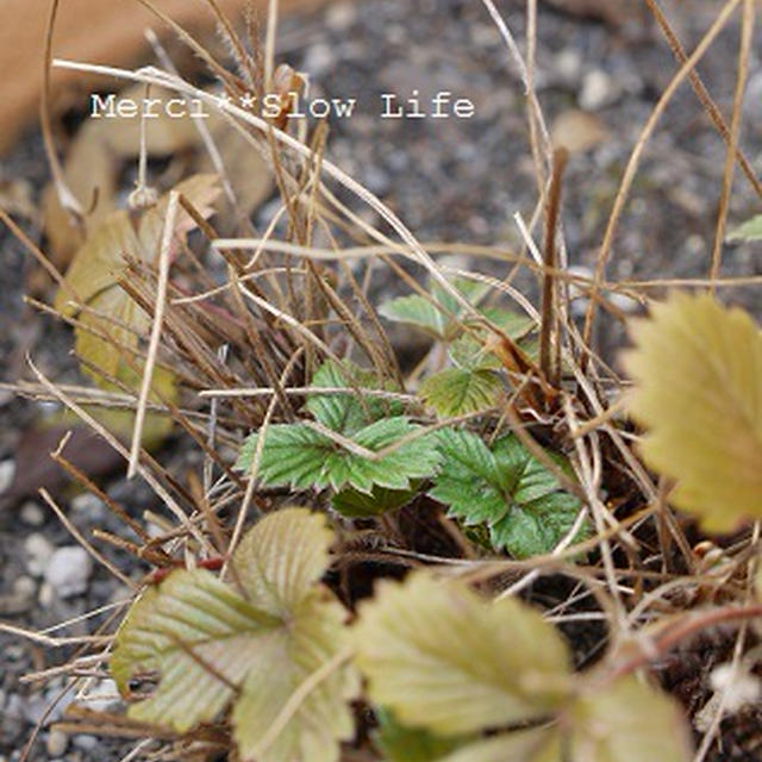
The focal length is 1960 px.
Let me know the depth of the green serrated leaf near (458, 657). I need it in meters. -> 0.236
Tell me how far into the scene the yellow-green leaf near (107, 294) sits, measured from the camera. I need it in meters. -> 0.344
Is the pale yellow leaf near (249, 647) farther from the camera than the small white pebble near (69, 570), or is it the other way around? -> small white pebble
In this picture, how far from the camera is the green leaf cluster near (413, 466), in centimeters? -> 28.9
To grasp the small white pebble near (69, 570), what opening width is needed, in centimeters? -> 0.8
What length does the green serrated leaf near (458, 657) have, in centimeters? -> 2.7
